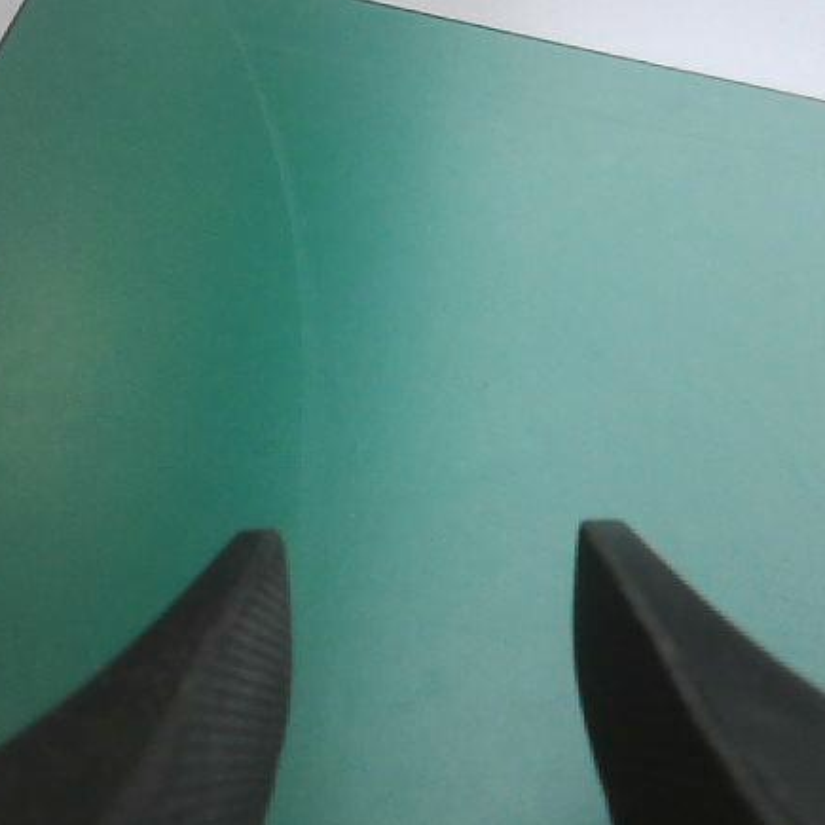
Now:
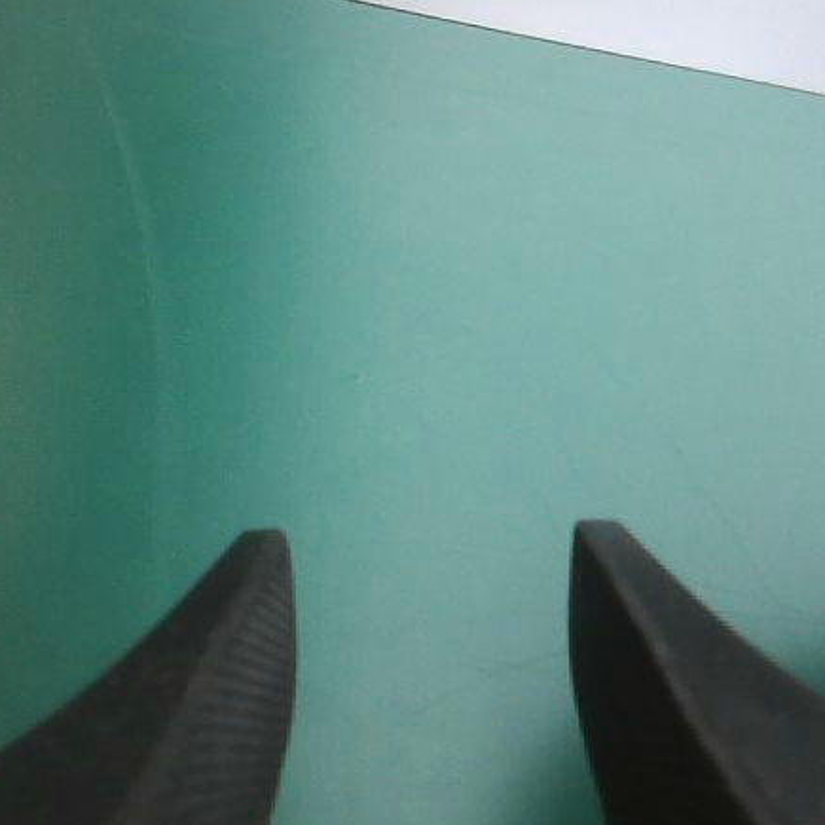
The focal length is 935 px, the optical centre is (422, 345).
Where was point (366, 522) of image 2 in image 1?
[492, 523]
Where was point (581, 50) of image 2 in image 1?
[716, 80]
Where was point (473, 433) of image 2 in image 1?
[597, 446]
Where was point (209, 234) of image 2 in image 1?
[355, 244]
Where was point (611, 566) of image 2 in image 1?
on the gripper
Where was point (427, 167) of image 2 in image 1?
[561, 190]
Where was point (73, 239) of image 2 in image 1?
[233, 244]
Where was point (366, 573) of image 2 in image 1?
[491, 572]
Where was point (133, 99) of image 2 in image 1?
[291, 118]
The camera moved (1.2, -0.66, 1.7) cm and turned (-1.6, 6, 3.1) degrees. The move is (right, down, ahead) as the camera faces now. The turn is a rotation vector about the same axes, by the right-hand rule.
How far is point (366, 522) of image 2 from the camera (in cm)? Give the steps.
In image 1: (492, 523)
Lens distortion: small
With the camera's turn undone = (492, 523) rotated by (1.6, -6, -3.1) degrees = (403, 494)
Disparity in x = 403 − 366 = 37 px
Pixels from centre = 403 − 422 = -19 px
Depth = (focal length × move right − pixels from centre × move ahead) / disparity = (935 × 1.2 − (-19) × 1.7) / 37 = (1122 − (-32.3)) / 37 = 1154.3 / 37 = 31.2 cm
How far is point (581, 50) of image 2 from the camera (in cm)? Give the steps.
In image 1: (716, 80)
Lens distortion: small
With the camera's turn undone = (716, 80) rotated by (1.6, -6, -3.1) degrees = (598, 46)
Disparity in x = 598 − 581 = 17 px
Pixels from centre = 598 − 422 = 176 px
Depth = (focal length × move right − pixels from centre × move ahead) / disparity = (935 × 1.2 − 176 × 1.7) / 17 = (1122 − 299.2) / 17 = 822.8 / 17 = 48.4 cm
